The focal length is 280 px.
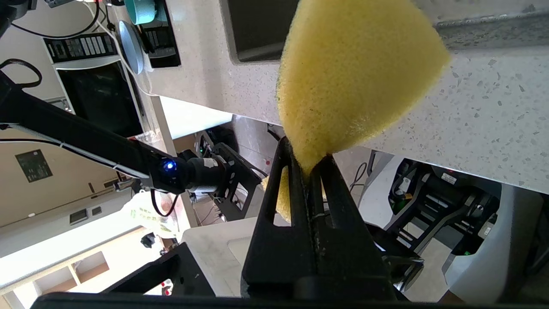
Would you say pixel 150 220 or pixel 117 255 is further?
pixel 117 255

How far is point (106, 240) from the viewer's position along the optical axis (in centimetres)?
313.4

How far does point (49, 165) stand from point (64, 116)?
119.68 inches

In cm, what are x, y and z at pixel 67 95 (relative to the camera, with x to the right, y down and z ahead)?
(-89.4, -25.4, 117.4)

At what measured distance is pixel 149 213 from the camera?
1.69 metres

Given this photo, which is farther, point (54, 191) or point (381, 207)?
point (54, 191)

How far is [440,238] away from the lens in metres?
1.08

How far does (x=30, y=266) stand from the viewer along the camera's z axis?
2.73m

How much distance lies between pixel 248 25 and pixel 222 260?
0.42 meters

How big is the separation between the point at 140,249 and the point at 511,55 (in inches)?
234.40

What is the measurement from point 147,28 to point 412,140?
3.084 ft

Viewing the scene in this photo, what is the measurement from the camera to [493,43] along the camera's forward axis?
8.96 inches

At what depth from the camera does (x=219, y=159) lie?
724 mm

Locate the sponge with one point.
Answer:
(356, 77)

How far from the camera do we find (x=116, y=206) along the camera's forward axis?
3.17 meters

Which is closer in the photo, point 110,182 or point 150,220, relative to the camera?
point 150,220

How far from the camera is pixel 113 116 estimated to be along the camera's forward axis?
1.34m

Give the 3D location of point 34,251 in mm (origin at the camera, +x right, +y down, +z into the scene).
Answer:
(-2402, 970, 2714)
